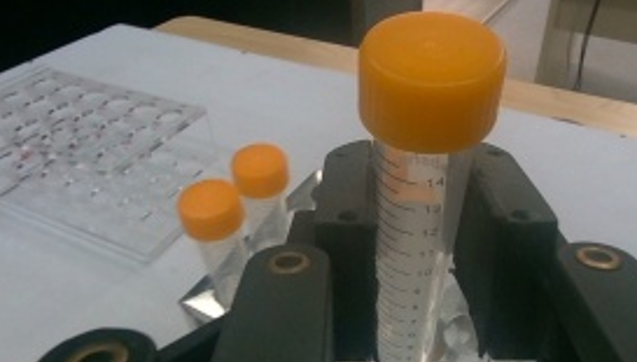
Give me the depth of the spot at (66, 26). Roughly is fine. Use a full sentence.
Looking through the camera, the spot at (66, 26) is about 40 inches away.
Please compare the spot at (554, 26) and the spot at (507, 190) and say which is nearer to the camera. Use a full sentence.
Between the spot at (554, 26) and the spot at (507, 190), the lens is nearest to the spot at (507, 190).
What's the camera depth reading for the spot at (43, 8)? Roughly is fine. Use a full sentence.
The depth of the spot at (43, 8) is 38 inches.
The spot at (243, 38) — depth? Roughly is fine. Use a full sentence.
Looking through the camera, the spot at (243, 38) is about 26 inches away.
